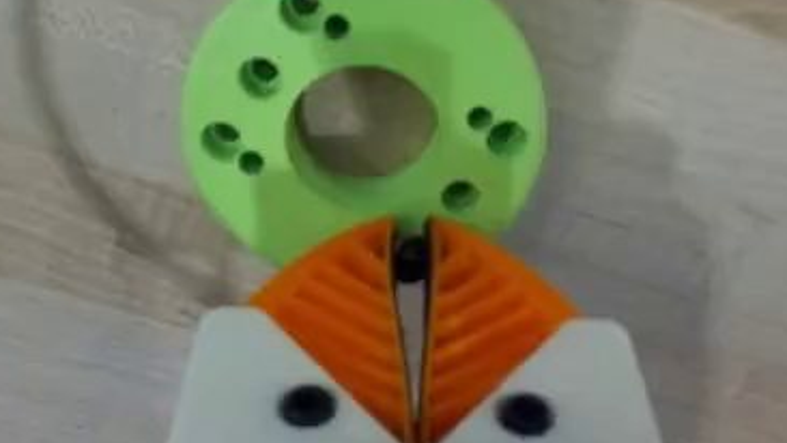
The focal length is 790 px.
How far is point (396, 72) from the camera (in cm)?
20.1
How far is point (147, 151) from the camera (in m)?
0.214
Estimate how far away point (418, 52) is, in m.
0.201
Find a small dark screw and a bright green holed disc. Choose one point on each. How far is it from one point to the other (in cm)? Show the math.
Small dark screw: pixel (512, 416), depth ≈ 12.8 cm
Bright green holed disc: pixel (360, 3), depth ≈ 19.7 cm
Offset in the image plane ≈ 9.0 cm
Depth offset = 19.7 - 12.8 = 6.9 cm
Straight-line distance = sqrt(offset in the image plane^2 + depth offset^2) = sqrt(9.0^2 + 6.9^2) = 11.3 cm
